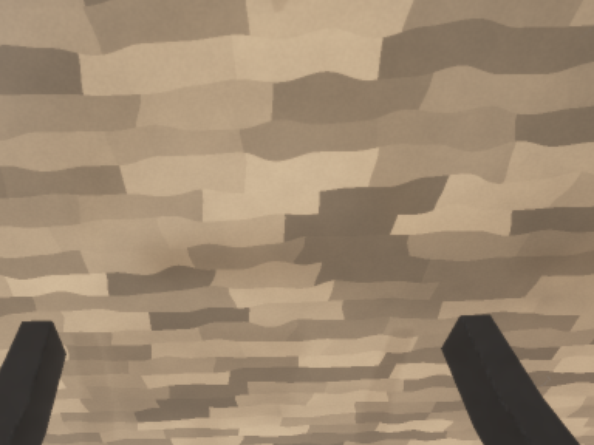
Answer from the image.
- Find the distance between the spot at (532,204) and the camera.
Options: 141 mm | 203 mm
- 141 mm
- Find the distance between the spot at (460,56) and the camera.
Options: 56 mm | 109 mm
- 109 mm
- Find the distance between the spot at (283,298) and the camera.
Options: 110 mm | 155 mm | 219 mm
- 155 mm
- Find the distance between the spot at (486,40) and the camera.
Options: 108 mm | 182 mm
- 108 mm
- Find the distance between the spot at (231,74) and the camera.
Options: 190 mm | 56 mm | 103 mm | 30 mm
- 103 mm
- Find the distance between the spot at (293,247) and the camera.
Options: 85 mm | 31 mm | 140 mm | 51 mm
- 140 mm
